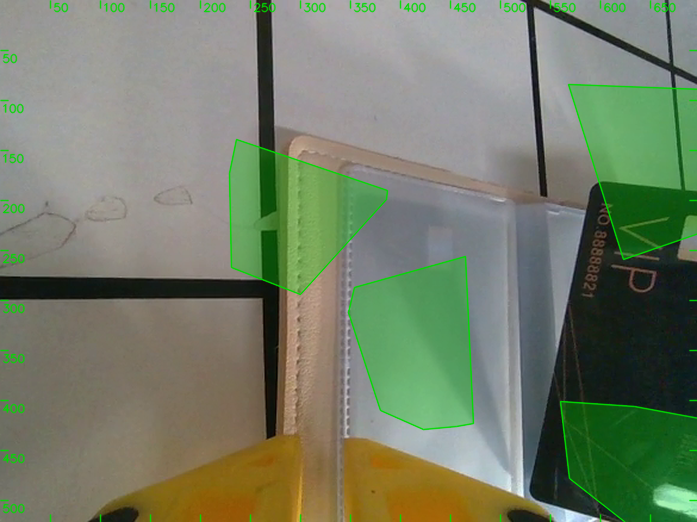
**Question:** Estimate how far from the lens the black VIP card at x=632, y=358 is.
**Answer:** Roughly 4.6 inches.

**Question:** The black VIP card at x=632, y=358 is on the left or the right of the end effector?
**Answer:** Right.

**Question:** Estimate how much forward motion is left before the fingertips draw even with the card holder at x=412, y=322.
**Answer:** Roughly 1.3 inches.

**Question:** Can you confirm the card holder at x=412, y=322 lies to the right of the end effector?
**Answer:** Yes.

